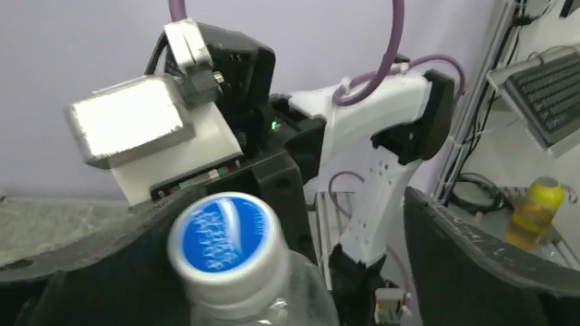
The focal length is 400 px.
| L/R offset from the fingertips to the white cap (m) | 0.02 to the left |
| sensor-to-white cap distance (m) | 0.11 |
